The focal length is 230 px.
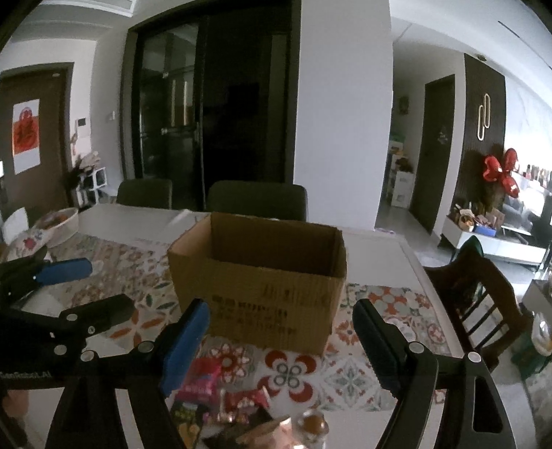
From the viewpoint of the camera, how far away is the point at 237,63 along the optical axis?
1353 millimetres

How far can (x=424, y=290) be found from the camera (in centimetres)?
42.5

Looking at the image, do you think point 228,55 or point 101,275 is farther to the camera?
point 228,55

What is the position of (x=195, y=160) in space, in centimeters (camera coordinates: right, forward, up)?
(-64.1, 166.7, 51.3)

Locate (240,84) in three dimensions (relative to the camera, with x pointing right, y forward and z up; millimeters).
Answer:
(-263, 1425, 1041)

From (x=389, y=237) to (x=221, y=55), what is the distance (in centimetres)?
167.8

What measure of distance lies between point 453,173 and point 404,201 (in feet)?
4.171

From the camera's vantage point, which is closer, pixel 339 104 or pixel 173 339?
pixel 173 339

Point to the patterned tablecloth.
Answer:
(387,315)

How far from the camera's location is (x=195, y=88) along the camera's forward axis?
1425 mm

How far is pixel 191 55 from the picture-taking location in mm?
1320

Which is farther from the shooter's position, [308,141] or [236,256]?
[308,141]

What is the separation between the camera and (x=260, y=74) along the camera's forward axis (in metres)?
1.382

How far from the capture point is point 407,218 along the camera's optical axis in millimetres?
2900

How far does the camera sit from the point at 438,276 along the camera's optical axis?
1.811ft

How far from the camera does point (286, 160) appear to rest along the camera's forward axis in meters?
1.429

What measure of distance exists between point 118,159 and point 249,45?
1507 mm

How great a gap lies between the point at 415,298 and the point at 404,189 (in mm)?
3257
